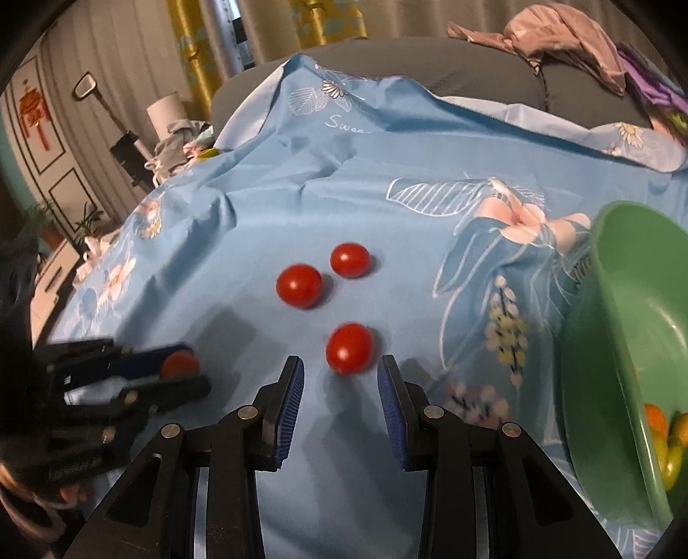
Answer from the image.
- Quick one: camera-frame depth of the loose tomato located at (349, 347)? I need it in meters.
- From the viewpoint of this photo, the loose tomato located at (349, 347) is 0.136 meters away.
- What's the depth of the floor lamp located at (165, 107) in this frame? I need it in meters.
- The range from the camera to the floor lamp located at (165, 107) is 0.702 meters.
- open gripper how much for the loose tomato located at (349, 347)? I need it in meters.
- The width across the loose tomato located at (349, 347) works out to 0.026 meters.
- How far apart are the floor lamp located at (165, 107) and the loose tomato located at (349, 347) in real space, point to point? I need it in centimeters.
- Straight-line distance, the floor lamp located at (165, 107) to the loose tomato located at (349, 347): 122.7 centimeters.
